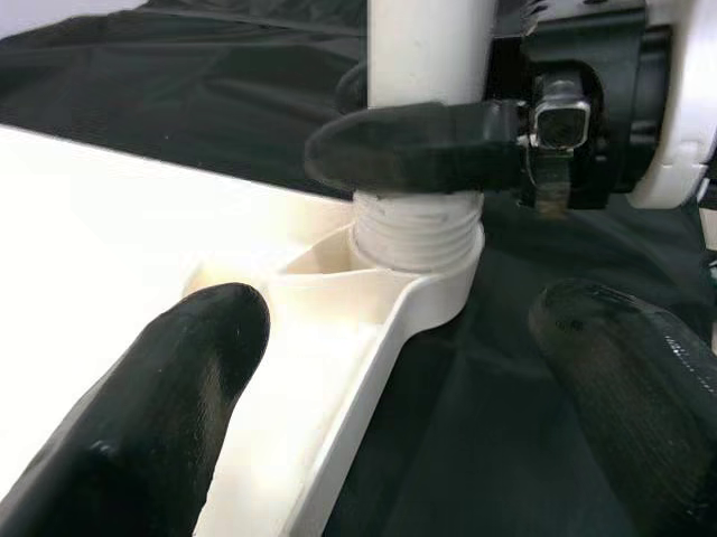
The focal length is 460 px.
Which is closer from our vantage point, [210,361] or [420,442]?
[210,361]

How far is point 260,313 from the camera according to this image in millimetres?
96

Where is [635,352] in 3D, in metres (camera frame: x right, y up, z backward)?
(0.042, -0.013, -0.069)

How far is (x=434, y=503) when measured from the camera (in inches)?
6.16

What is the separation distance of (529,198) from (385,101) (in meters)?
0.056

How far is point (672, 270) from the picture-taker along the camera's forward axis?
0.234 metres

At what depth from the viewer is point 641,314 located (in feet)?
0.243

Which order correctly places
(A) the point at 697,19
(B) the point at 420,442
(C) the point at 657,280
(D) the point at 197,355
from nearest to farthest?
1. (D) the point at 197,355
2. (A) the point at 697,19
3. (B) the point at 420,442
4. (C) the point at 657,280

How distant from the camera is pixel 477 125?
129 mm

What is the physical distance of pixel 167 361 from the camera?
65 mm

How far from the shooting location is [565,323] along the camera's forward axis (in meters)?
0.086

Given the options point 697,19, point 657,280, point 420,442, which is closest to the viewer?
point 697,19

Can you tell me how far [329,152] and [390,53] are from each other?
3.8cm

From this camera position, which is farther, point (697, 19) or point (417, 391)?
point (417, 391)

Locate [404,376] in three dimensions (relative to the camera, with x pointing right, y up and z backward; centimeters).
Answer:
(1.9, -4.6, -19.3)

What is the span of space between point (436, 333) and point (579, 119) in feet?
0.384

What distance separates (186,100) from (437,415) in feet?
1.142

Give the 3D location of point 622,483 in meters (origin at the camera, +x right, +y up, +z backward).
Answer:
(0.040, -0.033, -0.069)

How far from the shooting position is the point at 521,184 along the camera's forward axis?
5.36 inches

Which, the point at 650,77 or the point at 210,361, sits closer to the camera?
the point at 210,361

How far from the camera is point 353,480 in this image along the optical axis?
0.164m
